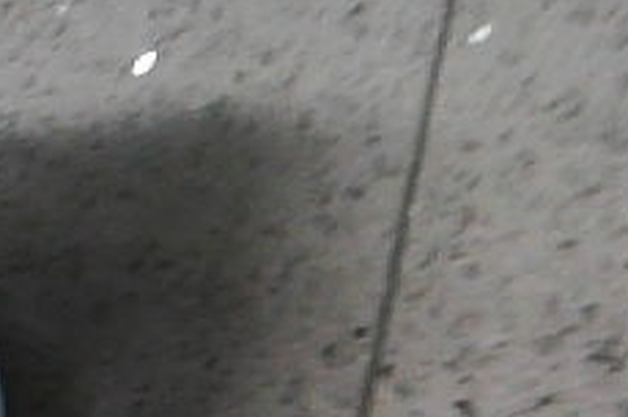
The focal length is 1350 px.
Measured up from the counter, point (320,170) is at 0.0 cm.
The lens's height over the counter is 20.0 cm.
